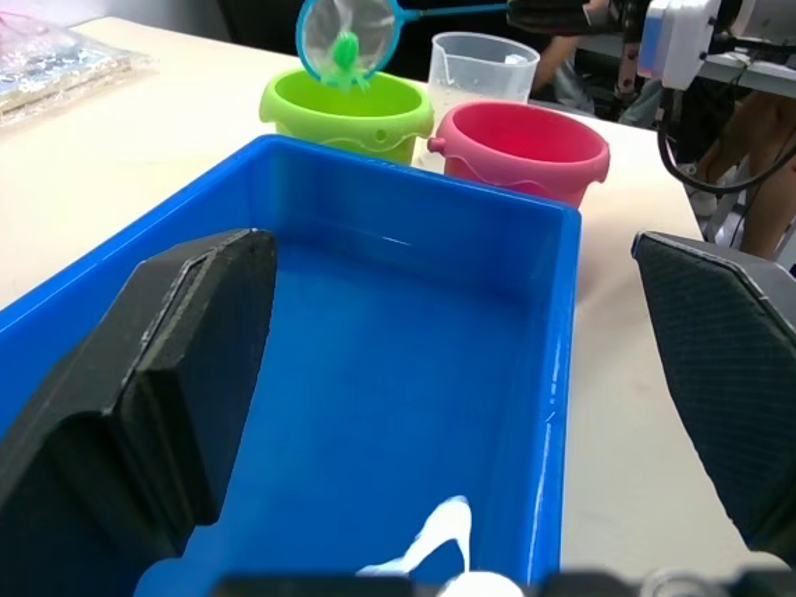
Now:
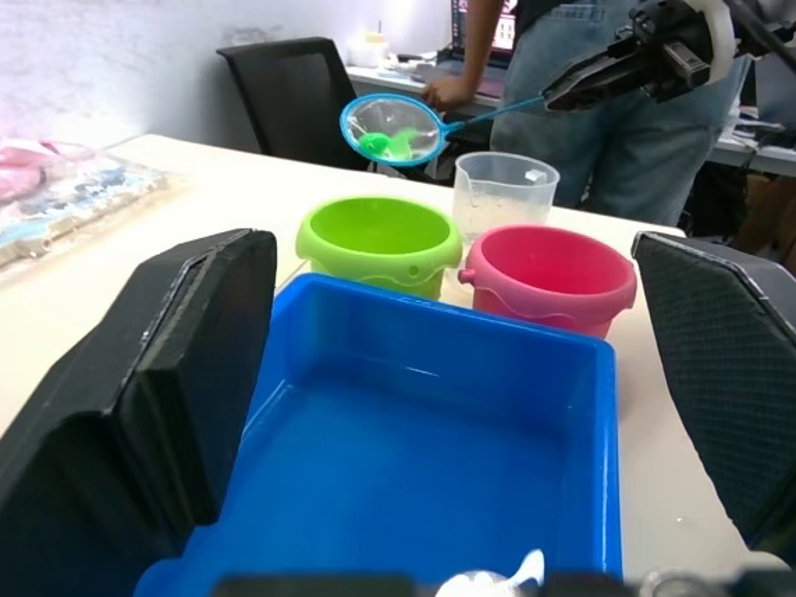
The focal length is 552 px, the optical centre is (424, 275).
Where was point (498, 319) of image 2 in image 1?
[469, 184]
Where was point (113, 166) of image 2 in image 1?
[69, 42]
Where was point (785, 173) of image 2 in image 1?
[773, 90]
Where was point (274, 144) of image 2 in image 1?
[243, 32]
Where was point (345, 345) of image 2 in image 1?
[310, 212]
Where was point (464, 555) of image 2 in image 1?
[421, 402]
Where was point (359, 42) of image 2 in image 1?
out of view
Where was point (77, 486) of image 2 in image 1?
on the gripper
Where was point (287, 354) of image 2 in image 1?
[249, 216]
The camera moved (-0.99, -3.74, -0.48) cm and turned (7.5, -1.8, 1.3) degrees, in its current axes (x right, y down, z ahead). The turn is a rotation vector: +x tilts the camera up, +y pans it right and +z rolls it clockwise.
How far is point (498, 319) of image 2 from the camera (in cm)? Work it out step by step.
Same point in image 1: (469, 184)
Lens distortion: small
Without the rotation = (469, 184) rotated by (-7.5, 1.8, -1.3) degrees = (485, 256)
Disparity in y = 256 - 319 = -63 px
Pixels from centre = 256 - 275 = -19 px
Depth = (focal length * move down - pixels from centre * move ahead) / disparity = (552 * (-3.74) - (-19) * (-0.48)) / (-63) = (-2064.48 - 9.12) / (-63) = -2073.6 / (-63) = 32.9 cm
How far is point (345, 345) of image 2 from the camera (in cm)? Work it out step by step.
Same point in image 1: (310, 212)
Lens distortion: small
Without the rotation = (310, 212) rotated by (-7.5, 1.8, -1.3) degrees = (328, 287)
Disparity in y = 287 - 345 = -58 px
Pixels from centre = 287 - 275 = 12 px
Depth = (focal length * move down - pixels from centre * move ahead) / disparity = (552 * (-3.74) - 12 * (-0.48)) / (-58) = (-2064.48 - (-5.76)) / (-58) = -2058.72 / (-58) = 35.5 cm
